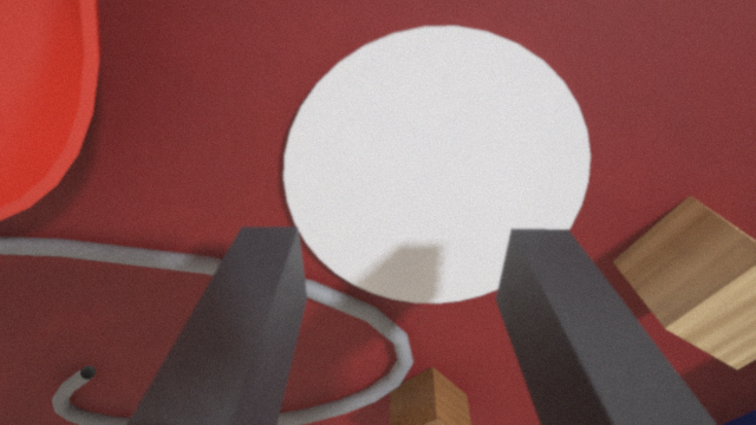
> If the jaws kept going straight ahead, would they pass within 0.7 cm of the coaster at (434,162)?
no
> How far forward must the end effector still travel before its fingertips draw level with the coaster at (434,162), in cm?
3.0
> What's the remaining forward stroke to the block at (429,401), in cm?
1.6
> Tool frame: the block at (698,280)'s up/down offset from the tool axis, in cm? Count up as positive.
-0.9
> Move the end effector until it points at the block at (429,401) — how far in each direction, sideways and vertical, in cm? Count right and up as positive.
+1.5, -8.6
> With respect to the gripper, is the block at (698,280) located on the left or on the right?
right
